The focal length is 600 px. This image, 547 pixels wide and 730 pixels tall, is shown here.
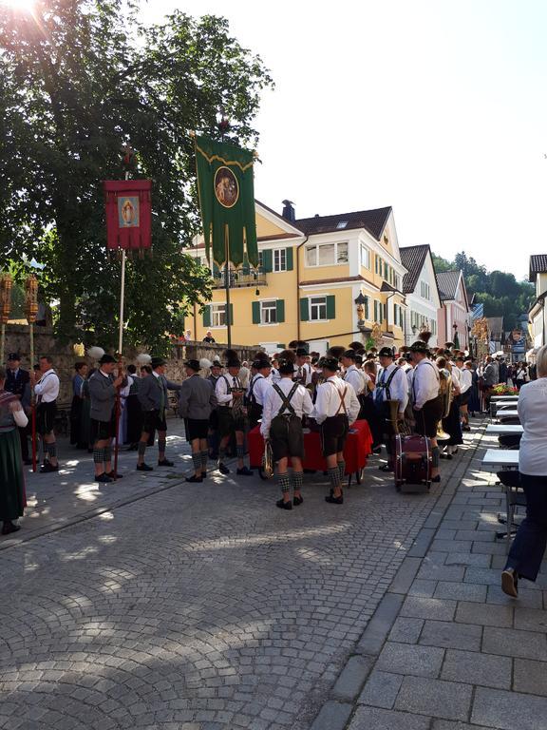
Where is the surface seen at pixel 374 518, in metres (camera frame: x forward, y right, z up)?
(7.20, 1.21, -1.83)

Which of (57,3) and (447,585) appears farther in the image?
(57,3)

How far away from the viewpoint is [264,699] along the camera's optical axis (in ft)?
11.0

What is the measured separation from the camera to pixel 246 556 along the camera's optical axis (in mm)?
5852

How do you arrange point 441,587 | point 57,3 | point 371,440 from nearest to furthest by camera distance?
point 441,587, point 371,440, point 57,3

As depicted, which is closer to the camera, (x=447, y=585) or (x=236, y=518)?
(x=447, y=585)

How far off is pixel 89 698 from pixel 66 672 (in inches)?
15.1

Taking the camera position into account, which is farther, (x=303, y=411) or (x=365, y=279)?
(x=365, y=279)

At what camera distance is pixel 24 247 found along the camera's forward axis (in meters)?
16.2

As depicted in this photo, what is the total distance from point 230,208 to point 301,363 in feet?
18.8

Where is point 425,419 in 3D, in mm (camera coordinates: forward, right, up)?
(9391, 2369, -849)

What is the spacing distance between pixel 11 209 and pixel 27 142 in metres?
2.17

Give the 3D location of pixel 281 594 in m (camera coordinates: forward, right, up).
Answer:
(4.87, 0.07, -1.85)

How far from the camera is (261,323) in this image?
38.8m

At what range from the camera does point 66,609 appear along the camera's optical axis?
466 centimetres

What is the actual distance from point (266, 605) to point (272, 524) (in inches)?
94.1

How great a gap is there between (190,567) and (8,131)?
501 inches

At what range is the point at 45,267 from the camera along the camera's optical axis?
56.7ft

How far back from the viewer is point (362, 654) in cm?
382

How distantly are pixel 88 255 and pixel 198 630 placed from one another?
1368cm

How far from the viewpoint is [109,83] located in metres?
16.9

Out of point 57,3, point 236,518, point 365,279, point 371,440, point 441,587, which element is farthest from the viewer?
point 365,279

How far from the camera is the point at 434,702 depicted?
3201mm
